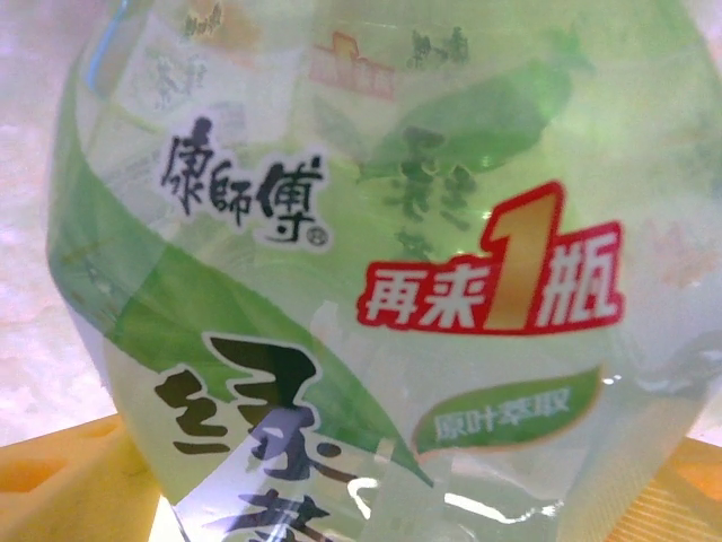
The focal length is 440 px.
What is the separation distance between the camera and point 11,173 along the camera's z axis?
0.19 meters

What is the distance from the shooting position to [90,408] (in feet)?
0.84

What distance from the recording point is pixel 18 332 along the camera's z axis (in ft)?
0.78

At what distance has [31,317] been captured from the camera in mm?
229

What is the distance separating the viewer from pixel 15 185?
19.4cm

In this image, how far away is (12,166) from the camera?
190mm

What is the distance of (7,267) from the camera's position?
0.22 metres
